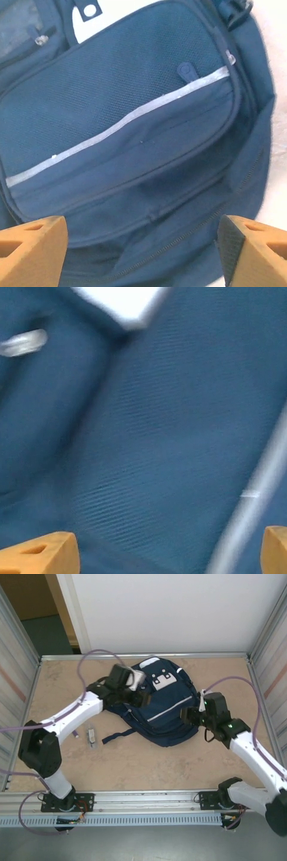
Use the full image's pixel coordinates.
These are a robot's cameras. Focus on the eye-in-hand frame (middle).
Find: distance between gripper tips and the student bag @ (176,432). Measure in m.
0.113 m
